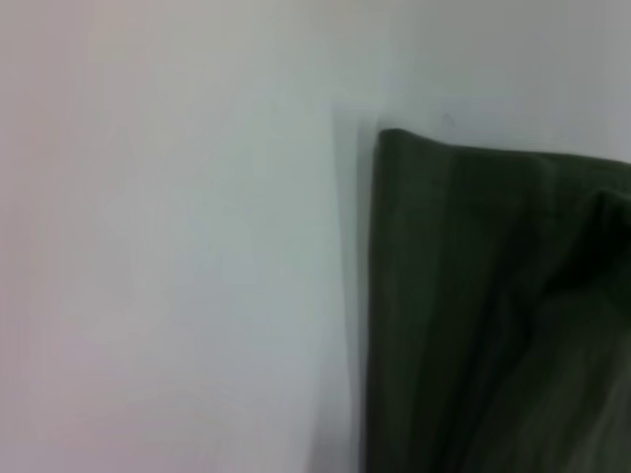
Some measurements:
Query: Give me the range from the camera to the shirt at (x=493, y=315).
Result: About 0.206 metres from the camera.
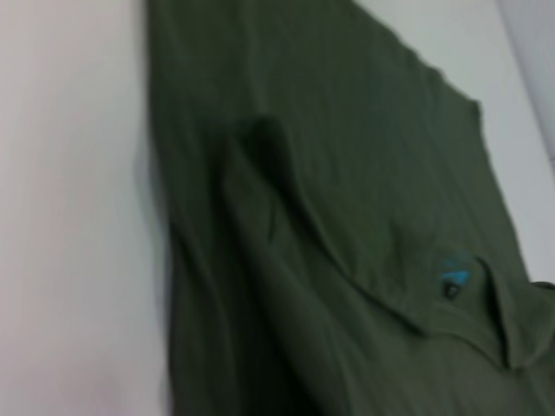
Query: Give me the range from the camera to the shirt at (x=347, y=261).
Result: About 0.335 metres from the camera.
